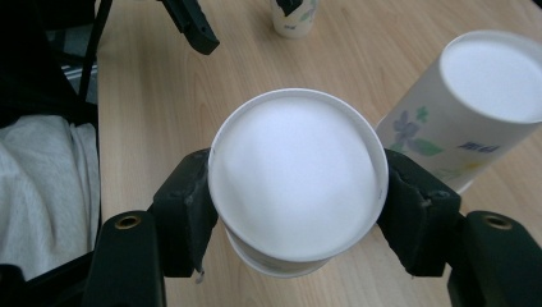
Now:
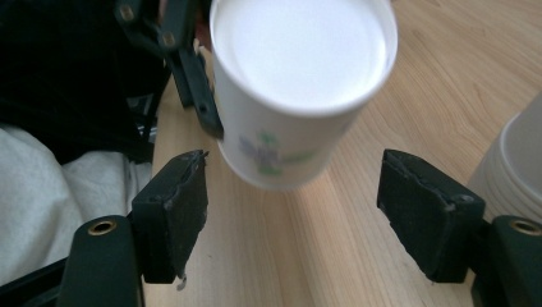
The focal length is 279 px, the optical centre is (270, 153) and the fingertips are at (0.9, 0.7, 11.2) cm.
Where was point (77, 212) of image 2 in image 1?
[31, 184]
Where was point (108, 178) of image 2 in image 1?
[53, 147]
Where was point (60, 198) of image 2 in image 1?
[11, 174]
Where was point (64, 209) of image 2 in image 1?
[17, 183]
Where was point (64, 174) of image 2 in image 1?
[6, 147]
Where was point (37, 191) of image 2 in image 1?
out of view
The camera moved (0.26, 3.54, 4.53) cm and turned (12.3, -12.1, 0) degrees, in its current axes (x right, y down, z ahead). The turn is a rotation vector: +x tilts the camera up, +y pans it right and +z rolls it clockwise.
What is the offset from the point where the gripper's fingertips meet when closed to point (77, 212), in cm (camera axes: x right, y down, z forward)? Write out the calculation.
Match in image 1: (31, 184)
Lens distortion: small
Corrected for the turn = (31, 184) rotated by (-12.3, 12.1, 0) degrees = (111, 238)
Parallax in x = 111 - 77 = 34 px
Pixels from centre = 111 - 270 = -159 px
Depth = (focal length * move right - pixels from centre * move ahead) / parallax = (279 * 0.26 - (-159) * 4.53) / 34 = (72.54 - (-720.27)) / 34 = 792.81 / 34 = 23.3 cm
Right of the camera: about -16.3 cm
Down from the camera: about 5.1 cm
From the fingertips = (right, down, depth) - fingertips = (-16.3, 5.1, 23.3) - (0.9, 0.7, 11.2) = (-17.2, 4.4, 12.1) cm
Is that point where the fingertips would close? no
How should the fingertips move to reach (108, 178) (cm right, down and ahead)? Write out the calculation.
Match in image 1: (53, 147)
Lens distortion: small
Corrected for the turn = (53, 147) rotated by (-12.3, 12.1, 0) degrees = (133, 205)
Parallax in y = 205 - 178 = 27 px
Pixels from centre = 205 - 153 = 52 px
Depth = (focal length * move down - pixels from centre * move ahead) / parallax = (279 * 3.54 - 52 * 4.53) / 27 = (987.66 - 235.56) / 27 = 752.1 / 27 = 27.9 cm
Right of the camera: about -16.4 cm
Down from the camera: about 2.5 cm
From the fingertips = (right, down, depth) - fingertips = (-16.4, 2.5, 27.9) - (0.9, 0.7, 11.2) = (-17.3, 1.8, 16.7) cm
Is that point where the fingertips would close? no
